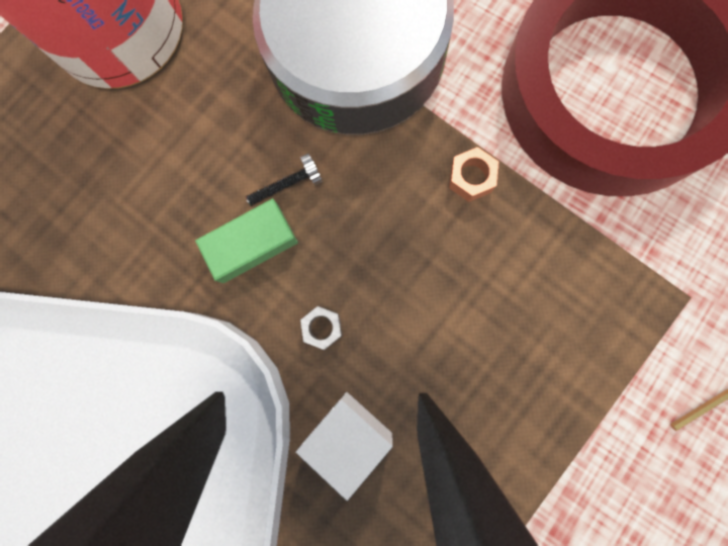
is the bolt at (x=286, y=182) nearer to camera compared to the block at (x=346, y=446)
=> nope
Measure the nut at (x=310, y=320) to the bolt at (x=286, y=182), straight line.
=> 6.3 centimetres
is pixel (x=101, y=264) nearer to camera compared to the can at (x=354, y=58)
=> nope
